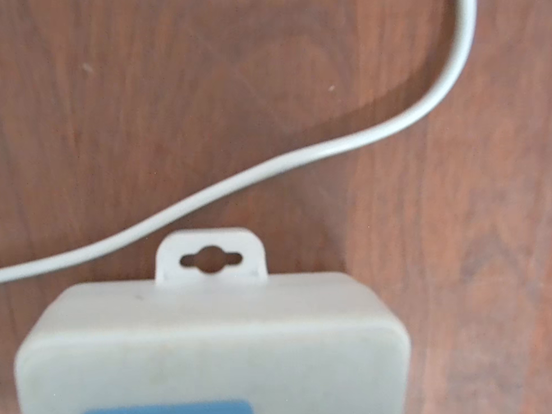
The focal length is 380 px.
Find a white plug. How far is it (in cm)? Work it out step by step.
Position in the image: (213, 395)
Opposite edges: (18, 392), (404, 392)
Apparent size = 404 - 18 = 386 px
True size ≈ 6.9 cm
Distance = focal length * true size / apparent size = 380 * 6.9 / 386 = 6.8 cm
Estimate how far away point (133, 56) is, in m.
0.08
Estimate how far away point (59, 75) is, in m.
0.08
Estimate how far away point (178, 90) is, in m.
0.09
